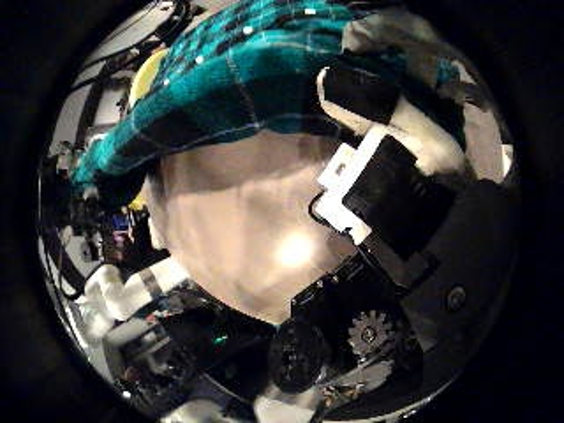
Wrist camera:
Figure out the depth difference between the spot at pixel [187, 203] and the closer spot at pixel [251, 238]
1: 29 millimeters
2: 43 millimeters
2
Guess how far the spot at pixel [217, 274] is from the lens.
1: 376 millimeters
2: 184 millimeters
2
Depth of the spot at pixel [194, 212] from the viewer?
1: 172 millimeters
2: 351 millimeters
3: 719 millimeters
1
